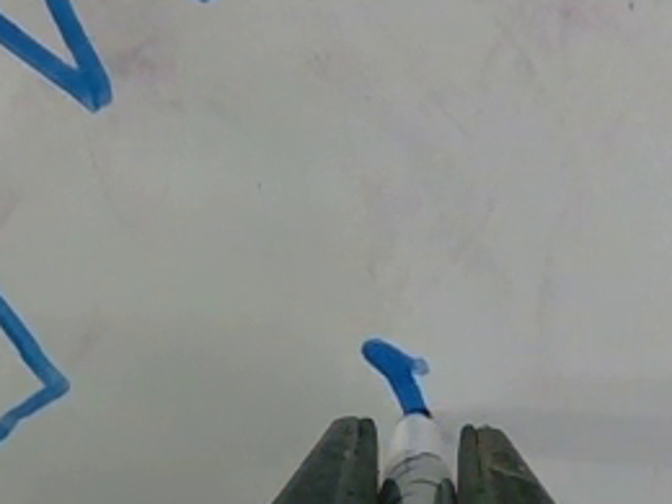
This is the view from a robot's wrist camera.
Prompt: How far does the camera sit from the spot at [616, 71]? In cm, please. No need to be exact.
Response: 17 cm.

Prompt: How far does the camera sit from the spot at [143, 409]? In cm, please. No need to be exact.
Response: 17 cm.

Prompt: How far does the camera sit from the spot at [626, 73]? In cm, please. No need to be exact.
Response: 17 cm.

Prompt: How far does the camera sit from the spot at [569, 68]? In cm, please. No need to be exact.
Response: 17 cm.

